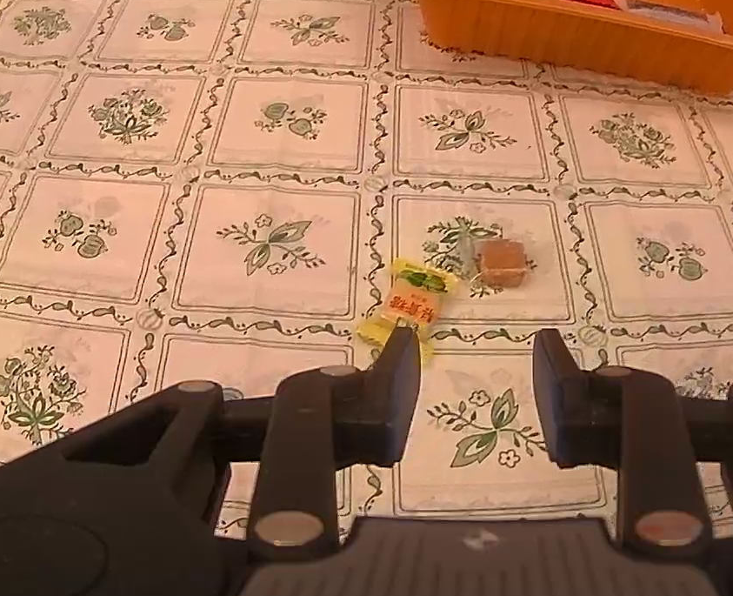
Estimate the depth separation of the spot at pixel column 378, row 19 relative to the spot at pixel column 688, row 194. (in mm) A rough figure will do.
Roughly 79 millimeters farther from the camera.
What's the range from the camera to the spot at pixel column 27, row 313? (in mm) A rough figure will do.
Looks like 288 millimeters.
Of the spot at pixel column 93, row 347 and the spot at pixel column 639, row 184, which is a longer way from the camera?
Probably the spot at pixel column 639, row 184.
